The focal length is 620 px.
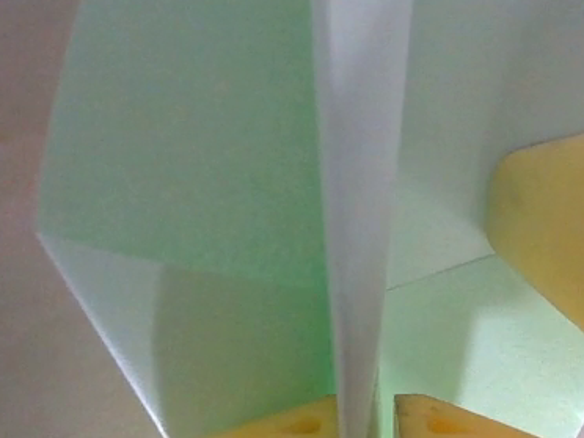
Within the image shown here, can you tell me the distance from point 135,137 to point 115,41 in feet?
0.041

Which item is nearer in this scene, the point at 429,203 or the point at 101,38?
the point at 101,38

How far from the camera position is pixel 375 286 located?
0.098m

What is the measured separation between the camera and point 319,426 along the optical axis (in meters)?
0.080

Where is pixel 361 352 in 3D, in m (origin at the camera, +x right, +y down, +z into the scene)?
(0.010, 0.020, 0.091)

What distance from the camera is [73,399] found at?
0.288 ft

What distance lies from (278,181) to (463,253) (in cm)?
3.6

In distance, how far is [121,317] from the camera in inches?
3.49

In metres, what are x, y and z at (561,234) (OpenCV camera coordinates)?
(0.038, 0.002, 0.083)

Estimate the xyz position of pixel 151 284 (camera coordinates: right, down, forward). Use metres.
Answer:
(-0.019, 0.009, 0.089)

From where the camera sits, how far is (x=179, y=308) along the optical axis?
0.091 m

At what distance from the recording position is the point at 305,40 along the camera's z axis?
8.7cm

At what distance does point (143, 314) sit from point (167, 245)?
0.010 meters

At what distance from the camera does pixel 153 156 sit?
0.280 feet

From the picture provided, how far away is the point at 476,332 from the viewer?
109 mm

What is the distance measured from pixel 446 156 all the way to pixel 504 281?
0.086 feet

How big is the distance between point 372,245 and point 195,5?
4.4cm

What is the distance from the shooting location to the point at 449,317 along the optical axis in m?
0.107

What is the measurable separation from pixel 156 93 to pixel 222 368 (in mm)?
41

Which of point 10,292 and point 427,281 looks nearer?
point 10,292
